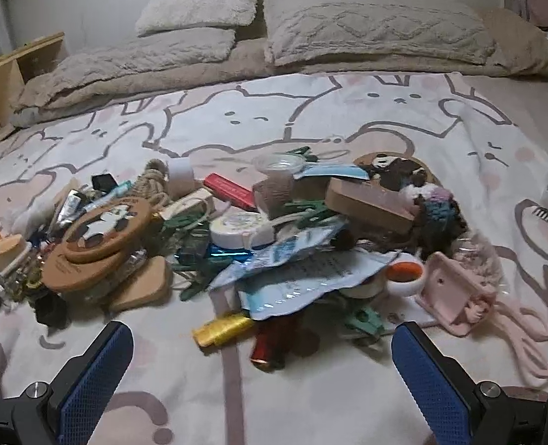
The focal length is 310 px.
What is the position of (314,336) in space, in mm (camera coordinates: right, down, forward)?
(27, 74, 188)

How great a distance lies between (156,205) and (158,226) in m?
0.04

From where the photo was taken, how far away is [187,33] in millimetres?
760

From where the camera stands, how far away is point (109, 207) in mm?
279

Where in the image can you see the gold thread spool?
(223, 329)

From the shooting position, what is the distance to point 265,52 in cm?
69.9

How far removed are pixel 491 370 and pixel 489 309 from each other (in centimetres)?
4.0

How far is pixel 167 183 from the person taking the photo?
31.5cm

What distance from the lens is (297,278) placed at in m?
0.18

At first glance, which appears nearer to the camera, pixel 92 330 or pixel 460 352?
pixel 460 352

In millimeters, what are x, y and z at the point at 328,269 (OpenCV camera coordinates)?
(34, 29, 186)

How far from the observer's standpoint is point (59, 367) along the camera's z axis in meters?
0.17

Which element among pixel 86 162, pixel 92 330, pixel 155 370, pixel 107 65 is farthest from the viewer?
pixel 107 65

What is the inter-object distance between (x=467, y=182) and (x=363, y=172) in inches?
5.29

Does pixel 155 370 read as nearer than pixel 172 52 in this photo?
Yes

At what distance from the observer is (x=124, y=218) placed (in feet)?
0.83

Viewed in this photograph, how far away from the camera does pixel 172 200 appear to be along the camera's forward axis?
31.0cm

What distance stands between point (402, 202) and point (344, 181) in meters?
0.05
